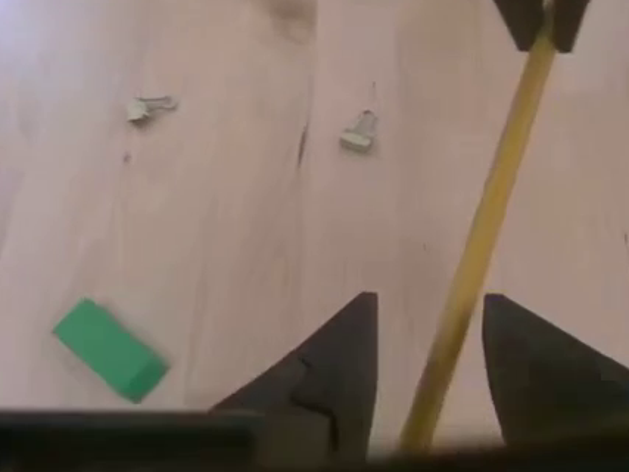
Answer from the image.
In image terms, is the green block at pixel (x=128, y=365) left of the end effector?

yes

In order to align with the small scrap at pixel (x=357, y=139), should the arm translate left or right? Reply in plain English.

The small scrap at pixel (x=357, y=139)? left.

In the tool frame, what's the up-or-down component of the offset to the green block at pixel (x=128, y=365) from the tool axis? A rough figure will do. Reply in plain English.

Roughly 7 cm down.

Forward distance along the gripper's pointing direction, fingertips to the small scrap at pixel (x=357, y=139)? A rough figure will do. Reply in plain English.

The small scrap at pixel (x=357, y=139) is 15 cm ahead.

